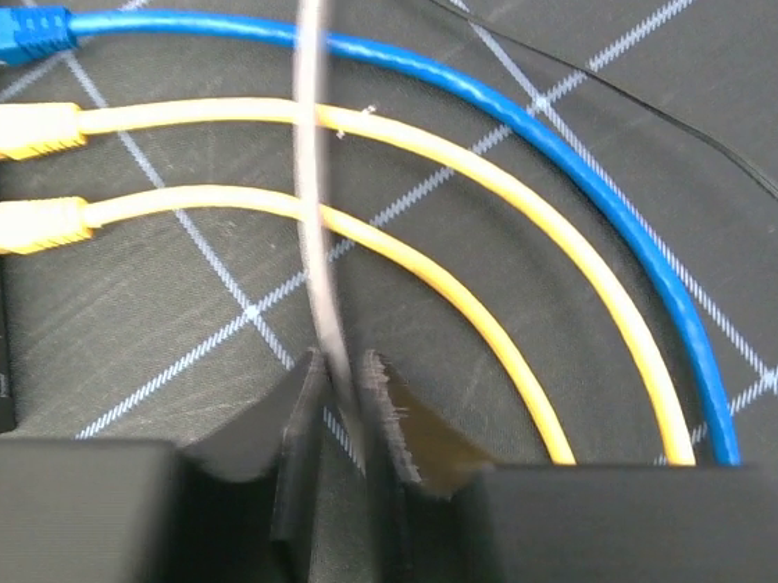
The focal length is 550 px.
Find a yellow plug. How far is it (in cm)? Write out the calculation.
Pixel: (17, 132)
Edge pixels: (17, 104), (18, 159)
Apparent size = √((18 − 17)² + (159 − 104)²) = 55 px
Actual size ≈ 1.6 cm
Depth = focal length × actual size / apparent size = 550 × 1.6 / 55 = 16.0 cm
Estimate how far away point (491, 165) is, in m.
0.15
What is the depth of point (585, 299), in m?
0.16
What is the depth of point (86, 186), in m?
0.17
